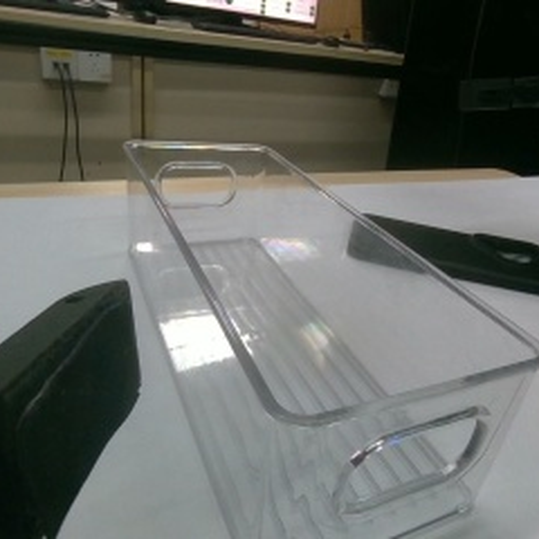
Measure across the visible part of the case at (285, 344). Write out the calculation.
True size: about 12.9 cm
Edge pixels: (203, 458), (372, 225)
Size in pixels = sqrt((372 - 203)^2 + (458 - 225)^2) = 288 px
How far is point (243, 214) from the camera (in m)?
0.365
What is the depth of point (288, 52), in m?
1.223
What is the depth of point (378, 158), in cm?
207.3
